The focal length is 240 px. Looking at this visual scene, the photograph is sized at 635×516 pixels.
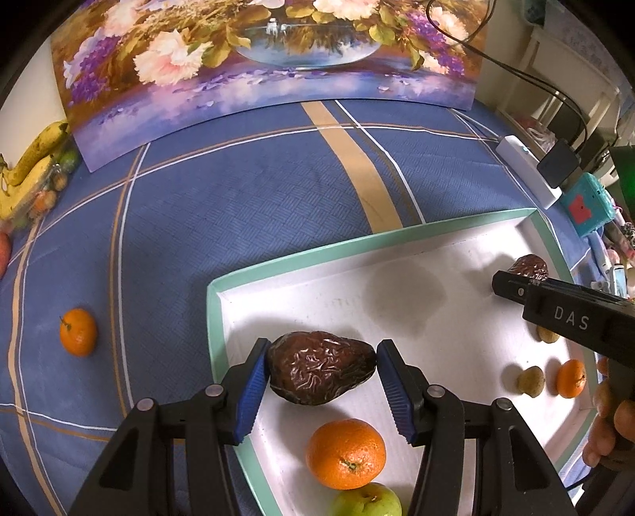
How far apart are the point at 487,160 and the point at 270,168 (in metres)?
0.263

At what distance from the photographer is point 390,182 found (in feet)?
0.592

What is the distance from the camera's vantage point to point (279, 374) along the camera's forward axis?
0.310ft

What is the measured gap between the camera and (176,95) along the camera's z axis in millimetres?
173

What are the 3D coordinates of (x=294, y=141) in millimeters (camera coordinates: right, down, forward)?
(-24, -126, 197)

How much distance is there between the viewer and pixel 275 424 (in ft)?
0.375

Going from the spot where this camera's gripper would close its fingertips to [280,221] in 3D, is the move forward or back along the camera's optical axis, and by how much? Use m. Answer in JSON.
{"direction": "forward", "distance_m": 0.030}

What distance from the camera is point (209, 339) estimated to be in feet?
0.333

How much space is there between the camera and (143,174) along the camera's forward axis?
0.177m

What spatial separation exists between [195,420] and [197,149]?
231 mm

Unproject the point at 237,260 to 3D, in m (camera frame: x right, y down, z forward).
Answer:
(-0.053, -0.012, 0.149)

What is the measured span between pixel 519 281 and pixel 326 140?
19.7 cm

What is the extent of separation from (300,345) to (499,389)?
0.148m

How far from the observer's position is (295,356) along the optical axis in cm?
9.5

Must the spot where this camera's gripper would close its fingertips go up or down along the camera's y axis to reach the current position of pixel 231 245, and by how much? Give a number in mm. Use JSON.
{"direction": "up", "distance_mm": 57}

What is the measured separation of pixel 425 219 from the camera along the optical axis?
0.565 feet

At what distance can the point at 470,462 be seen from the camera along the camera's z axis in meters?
0.106

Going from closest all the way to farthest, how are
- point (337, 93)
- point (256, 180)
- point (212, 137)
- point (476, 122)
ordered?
point (256, 180) < point (212, 137) < point (337, 93) < point (476, 122)

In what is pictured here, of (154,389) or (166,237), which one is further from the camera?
(166,237)

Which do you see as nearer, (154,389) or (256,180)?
(154,389)

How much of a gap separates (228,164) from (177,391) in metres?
0.178

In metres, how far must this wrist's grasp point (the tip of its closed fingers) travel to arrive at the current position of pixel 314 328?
0.010

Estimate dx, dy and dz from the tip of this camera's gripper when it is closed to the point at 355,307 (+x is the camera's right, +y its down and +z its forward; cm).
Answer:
(2.1, -1.8, 1.3)

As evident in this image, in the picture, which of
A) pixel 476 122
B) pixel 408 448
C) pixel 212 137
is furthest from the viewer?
pixel 476 122

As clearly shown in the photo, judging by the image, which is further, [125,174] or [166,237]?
[125,174]

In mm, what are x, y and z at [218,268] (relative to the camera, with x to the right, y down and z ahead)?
(-66, -7, 146)

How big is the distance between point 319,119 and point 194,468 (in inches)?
11.04
